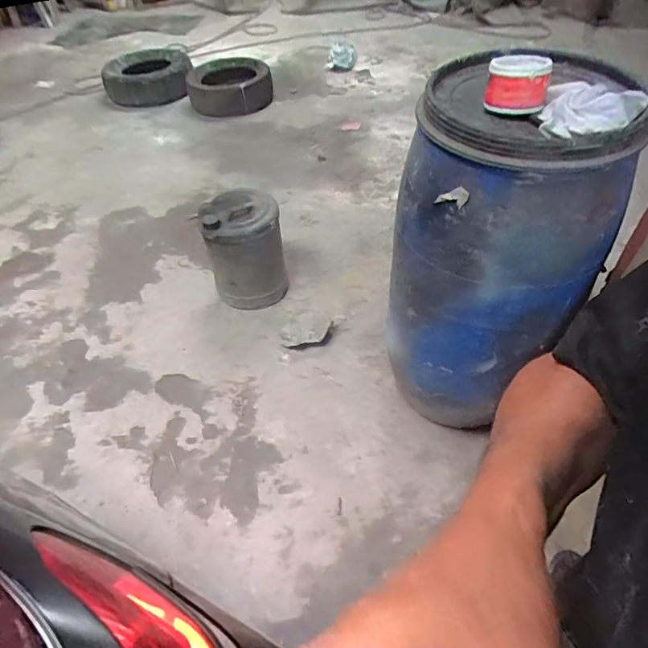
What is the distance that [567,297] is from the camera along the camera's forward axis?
1011mm

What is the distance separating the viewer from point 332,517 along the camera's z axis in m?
1.324

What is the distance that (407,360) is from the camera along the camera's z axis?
51.51 inches

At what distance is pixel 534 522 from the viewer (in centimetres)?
21.3

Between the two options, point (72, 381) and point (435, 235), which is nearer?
point (435, 235)

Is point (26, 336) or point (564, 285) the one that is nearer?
point (564, 285)

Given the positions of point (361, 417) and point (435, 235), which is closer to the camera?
point (435, 235)

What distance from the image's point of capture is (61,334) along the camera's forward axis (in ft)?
5.806

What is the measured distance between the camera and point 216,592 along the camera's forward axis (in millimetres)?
1206

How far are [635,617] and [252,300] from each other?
170.4 centimetres

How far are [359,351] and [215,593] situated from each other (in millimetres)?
875

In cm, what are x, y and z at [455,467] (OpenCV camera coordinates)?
(38.9, 42.5, 141.4)

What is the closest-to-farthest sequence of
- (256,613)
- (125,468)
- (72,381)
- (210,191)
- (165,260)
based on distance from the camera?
(256,613)
(125,468)
(72,381)
(165,260)
(210,191)

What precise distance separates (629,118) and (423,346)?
617 mm

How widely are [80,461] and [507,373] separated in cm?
125.4

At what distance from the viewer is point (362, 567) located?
4.130ft

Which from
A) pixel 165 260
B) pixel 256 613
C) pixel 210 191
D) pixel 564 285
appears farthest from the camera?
pixel 210 191

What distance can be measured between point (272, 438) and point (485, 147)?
1.029m

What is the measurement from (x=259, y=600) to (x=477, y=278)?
95.1 cm

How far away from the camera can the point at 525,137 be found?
2.760 ft

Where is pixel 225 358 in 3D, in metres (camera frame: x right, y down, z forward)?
(-0.349, 0.124, 1.693)

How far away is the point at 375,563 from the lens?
49.66 inches

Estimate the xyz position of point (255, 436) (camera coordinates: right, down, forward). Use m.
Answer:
(-0.217, 0.357, 1.509)
